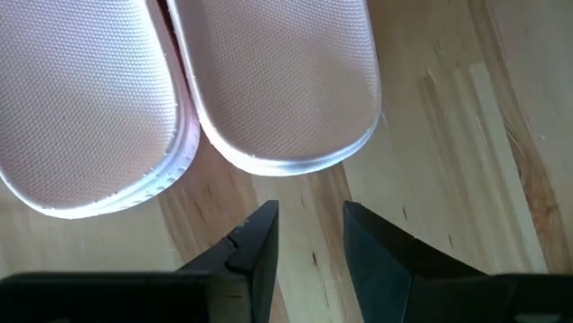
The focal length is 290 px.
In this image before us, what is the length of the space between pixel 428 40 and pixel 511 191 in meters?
0.09

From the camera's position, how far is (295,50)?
0.12 metres

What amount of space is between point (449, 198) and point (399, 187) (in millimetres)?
27

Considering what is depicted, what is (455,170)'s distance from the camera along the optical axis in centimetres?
14.7

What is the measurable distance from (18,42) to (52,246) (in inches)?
3.38

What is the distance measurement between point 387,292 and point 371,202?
0.251ft

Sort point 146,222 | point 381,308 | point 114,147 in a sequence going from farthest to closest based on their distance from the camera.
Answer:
1. point 146,222
2. point 114,147
3. point 381,308

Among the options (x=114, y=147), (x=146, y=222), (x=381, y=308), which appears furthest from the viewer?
(x=146, y=222)

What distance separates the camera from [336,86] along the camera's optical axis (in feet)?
0.38

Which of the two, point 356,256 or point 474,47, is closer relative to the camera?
point 356,256

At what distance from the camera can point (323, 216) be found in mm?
141

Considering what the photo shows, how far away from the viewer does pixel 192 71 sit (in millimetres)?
113

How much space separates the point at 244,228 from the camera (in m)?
0.08

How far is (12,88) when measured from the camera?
111 millimetres

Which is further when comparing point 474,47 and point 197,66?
point 474,47

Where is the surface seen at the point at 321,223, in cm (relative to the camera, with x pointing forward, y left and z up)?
(14.0, -1.7, -2.9)

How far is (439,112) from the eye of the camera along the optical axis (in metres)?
0.15

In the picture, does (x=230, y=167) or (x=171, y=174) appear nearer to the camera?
(x=171, y=174)

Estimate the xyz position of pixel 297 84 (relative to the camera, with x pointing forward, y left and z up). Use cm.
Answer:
(11.7, -0.4, 3.1)

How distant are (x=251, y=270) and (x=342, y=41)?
0.10 m

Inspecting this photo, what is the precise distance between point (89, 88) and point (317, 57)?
90 millimetres

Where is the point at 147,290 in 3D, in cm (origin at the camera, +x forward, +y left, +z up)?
(3.5, 1.7, -1.6)

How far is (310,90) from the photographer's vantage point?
11.7 cm
